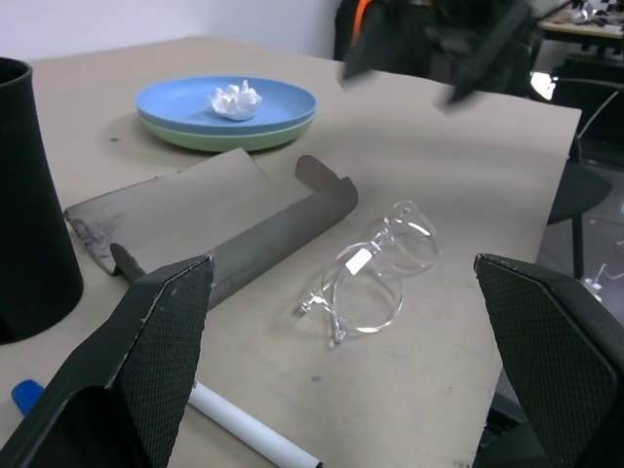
Locate a mint green plate and estimate the distance from the camera (meters). (215, 139), 0.370 m
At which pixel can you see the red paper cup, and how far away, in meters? Not visible.
Any idea how wide the crumpled white paper is, in meters? Leave out the unit. 0.046
